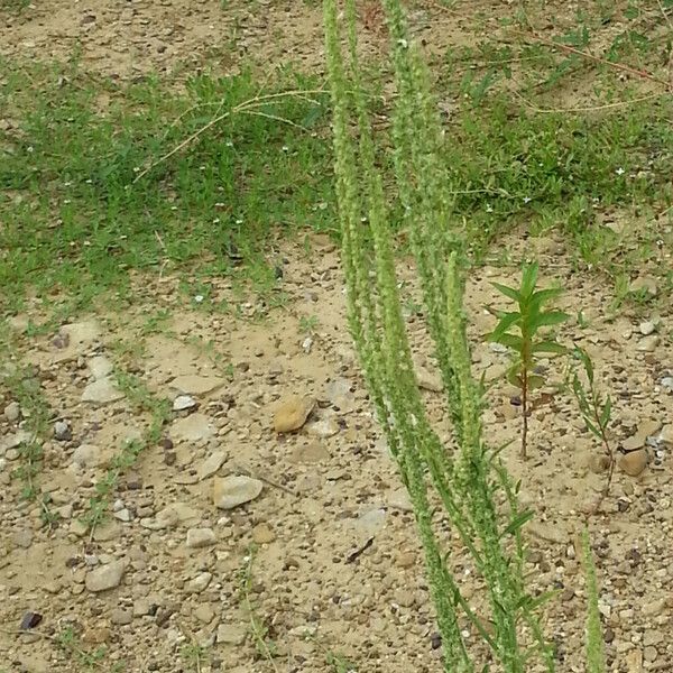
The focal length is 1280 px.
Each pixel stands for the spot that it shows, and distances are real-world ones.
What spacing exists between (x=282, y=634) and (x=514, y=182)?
1.85 metres

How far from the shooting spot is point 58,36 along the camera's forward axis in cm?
527

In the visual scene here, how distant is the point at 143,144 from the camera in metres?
4.50

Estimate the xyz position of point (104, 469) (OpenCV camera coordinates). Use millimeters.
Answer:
(-605, 347, 3334)

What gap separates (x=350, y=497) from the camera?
3.21 metres

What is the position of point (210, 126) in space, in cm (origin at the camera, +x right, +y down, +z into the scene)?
(-44, -74, 446)

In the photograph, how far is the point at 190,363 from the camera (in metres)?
3.64

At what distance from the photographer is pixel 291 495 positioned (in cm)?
322

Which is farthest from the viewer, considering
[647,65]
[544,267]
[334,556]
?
[647,65]

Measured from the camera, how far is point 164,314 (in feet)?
12.5

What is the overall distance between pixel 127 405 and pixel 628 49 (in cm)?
243

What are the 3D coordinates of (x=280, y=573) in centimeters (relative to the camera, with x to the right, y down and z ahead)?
(-13, 56, 303)

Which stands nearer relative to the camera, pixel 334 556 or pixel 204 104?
pixel 334 556

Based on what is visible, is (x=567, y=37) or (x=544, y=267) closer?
(x=544, y=267)

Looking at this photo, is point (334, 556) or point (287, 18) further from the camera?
point (287, 18)

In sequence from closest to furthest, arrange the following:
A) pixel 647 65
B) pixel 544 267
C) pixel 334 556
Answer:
pixel 334 556, pixel 544 267, pixel 647 65

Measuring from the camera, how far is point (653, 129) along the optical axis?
171 inches

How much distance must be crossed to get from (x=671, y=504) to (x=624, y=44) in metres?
2.29

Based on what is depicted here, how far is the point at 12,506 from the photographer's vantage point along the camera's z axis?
3246 mm

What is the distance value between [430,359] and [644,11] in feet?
7.07

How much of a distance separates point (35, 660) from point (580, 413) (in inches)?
58.9

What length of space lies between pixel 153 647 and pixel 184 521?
0.38 meters

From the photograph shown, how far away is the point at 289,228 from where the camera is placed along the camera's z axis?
4.12 meters
